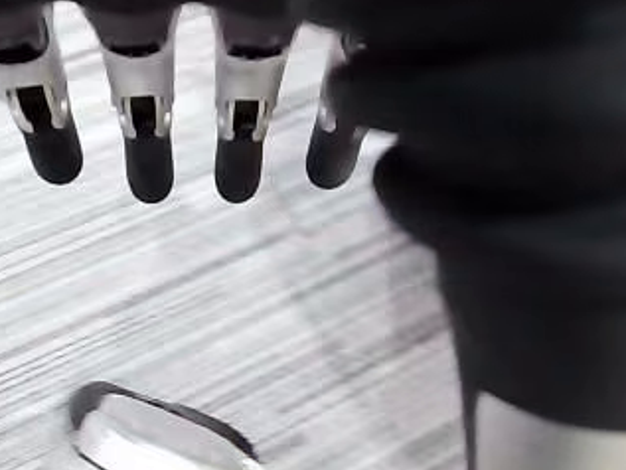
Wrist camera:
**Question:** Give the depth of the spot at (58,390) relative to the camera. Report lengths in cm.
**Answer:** 51.9 cm.

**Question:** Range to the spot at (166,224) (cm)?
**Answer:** Approximately 63.1 cm.

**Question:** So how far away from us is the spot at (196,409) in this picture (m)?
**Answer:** Estimated at 0.546 m.

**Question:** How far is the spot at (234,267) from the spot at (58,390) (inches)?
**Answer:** Looks like 8.7 in.

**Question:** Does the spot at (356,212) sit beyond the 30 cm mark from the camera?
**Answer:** Yes.

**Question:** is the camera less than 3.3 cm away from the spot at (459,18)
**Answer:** No.

